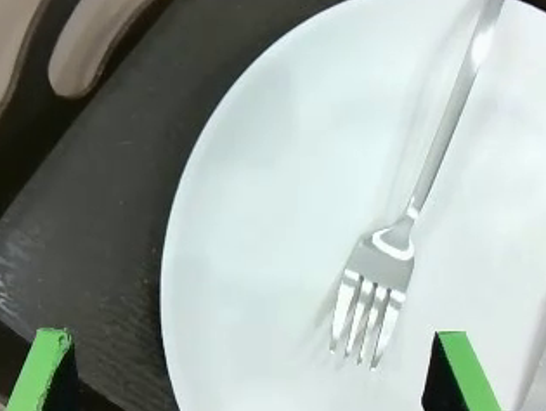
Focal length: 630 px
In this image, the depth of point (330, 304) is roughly 0.241 m.
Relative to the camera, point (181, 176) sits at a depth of 0.246 m.
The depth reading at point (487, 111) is 0.257 m.
